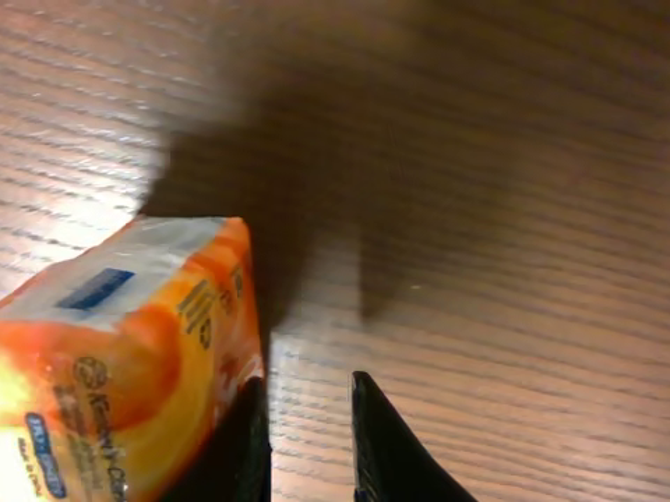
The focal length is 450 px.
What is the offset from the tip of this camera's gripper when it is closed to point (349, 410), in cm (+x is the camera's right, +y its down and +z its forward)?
(1.1, 0.8, 2.6)

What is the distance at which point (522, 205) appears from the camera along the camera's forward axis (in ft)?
0.349

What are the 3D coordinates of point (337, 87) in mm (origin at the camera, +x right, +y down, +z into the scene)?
(0, -33, 92)

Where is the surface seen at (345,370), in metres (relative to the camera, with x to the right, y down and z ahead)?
(0.003, 0.030, 0.116)

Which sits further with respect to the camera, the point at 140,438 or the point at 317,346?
the point at 317,346

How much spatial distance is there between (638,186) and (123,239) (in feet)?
0.371

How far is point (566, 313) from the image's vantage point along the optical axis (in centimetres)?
11.8

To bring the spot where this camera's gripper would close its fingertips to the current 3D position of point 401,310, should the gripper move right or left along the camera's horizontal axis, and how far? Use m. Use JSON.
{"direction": "right", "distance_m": 0.024}

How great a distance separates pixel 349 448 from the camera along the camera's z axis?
0.125 meters

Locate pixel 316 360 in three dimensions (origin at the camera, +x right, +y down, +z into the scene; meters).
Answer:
(-0.005, 0.028, 0.114)

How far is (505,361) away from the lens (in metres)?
0.121

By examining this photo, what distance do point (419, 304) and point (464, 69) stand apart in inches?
2.11

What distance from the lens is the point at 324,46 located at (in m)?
0.089

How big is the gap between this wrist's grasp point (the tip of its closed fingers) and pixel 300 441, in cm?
3.3

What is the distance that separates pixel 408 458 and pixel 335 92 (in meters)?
0.068

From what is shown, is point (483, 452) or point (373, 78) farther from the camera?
point (483, 452)

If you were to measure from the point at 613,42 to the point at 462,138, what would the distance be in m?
0.035

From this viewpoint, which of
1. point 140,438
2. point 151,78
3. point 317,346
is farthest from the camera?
point 317,346

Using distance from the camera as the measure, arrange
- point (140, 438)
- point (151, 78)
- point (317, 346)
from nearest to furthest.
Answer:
point (140, 438) < point (151, 78) < point (317, 346)

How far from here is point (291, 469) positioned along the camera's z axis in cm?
12.5

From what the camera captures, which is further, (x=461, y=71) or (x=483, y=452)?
(x=483, y=452)

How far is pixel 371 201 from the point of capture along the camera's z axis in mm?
101

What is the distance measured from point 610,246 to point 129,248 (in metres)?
0.108

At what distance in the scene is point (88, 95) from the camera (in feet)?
0.284

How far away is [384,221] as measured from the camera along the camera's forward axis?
0.339ft

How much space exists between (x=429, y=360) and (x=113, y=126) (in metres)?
0.092

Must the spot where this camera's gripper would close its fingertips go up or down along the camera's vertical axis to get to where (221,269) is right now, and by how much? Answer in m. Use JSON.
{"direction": "up", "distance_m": 0.031}
